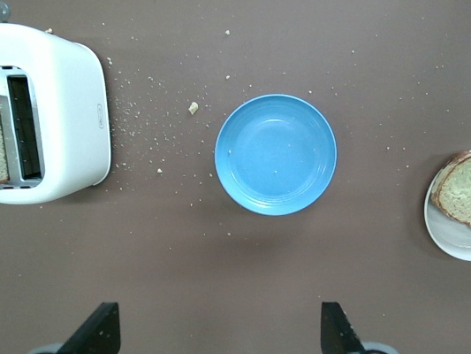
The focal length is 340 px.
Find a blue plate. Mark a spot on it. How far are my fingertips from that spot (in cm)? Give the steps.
Where the fingertips would meet: at (221, 309), depth ≈ 16.4 cm
Blue plate: at (277, 154), depth ≈ 57.4 cm
Ahead = object depth - fingertip depth = 57.4 - 16.4 = 41.0 cm
Right of the fingertips ≈ 6.7 cm
Down from the fingertips ≈ -10.5 cm
Total distance = sqrt(ahead^2 + right^2 + down^2) = sqrt(41.0^2 + 6.7^2 + (-10.5)^2) = 42.9 cm
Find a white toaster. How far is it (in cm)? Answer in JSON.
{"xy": [72, 113], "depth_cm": 45.1}
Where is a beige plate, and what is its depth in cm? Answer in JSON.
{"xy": [452, 234], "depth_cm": 59.0}
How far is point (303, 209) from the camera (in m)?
0.60
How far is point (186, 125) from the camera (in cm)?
57.5
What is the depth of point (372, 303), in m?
0.63
